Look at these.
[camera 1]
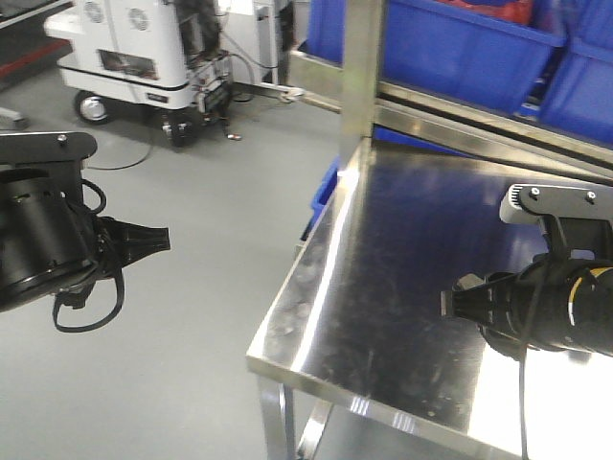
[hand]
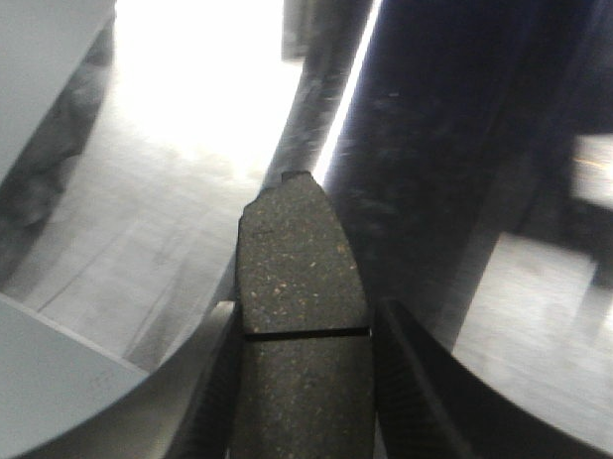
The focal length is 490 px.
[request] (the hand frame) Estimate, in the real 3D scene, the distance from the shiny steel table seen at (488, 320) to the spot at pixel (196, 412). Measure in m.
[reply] approximately 0.221 meters
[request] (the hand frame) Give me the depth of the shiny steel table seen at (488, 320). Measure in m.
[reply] approximately 0.263 meters
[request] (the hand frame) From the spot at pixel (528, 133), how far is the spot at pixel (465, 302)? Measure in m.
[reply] approximately 0.116 meters
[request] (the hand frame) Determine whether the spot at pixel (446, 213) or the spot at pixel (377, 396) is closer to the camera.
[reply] the spot at pixel (377, 396)
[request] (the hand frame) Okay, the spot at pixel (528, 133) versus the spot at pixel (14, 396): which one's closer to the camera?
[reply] the spot at pixel (528, 133)
